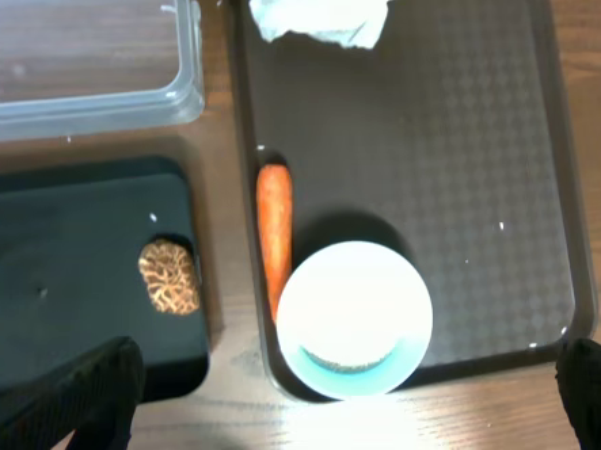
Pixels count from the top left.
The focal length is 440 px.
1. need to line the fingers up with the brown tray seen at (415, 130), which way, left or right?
right
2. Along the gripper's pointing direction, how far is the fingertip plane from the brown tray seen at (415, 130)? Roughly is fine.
32 cm
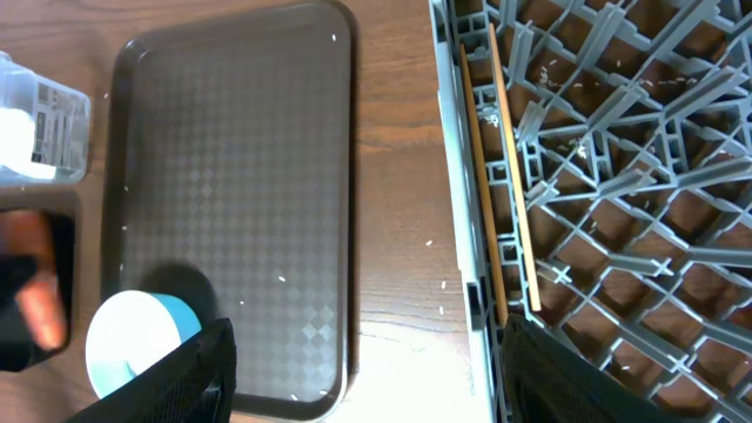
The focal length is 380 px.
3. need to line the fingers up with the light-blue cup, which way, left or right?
left
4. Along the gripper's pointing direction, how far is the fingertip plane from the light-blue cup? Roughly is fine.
25 cm
